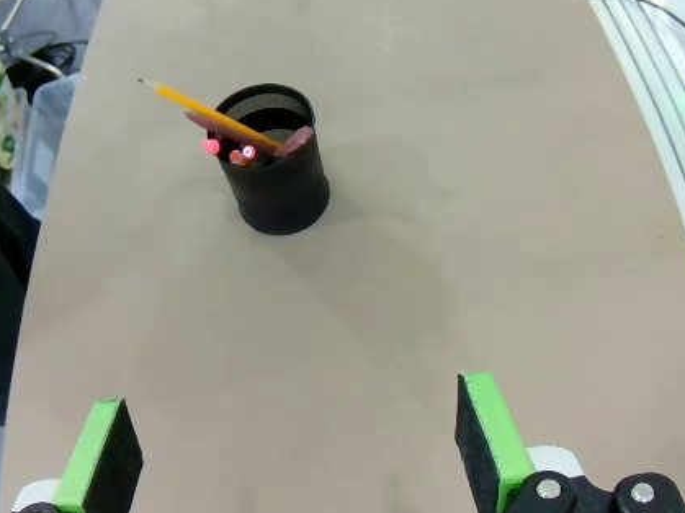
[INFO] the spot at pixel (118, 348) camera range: 470 millimeters
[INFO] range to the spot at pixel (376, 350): 450 millimeters
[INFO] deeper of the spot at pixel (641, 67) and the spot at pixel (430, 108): the spot at pixel (641, 67)
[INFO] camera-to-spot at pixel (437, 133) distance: 538 millimeters
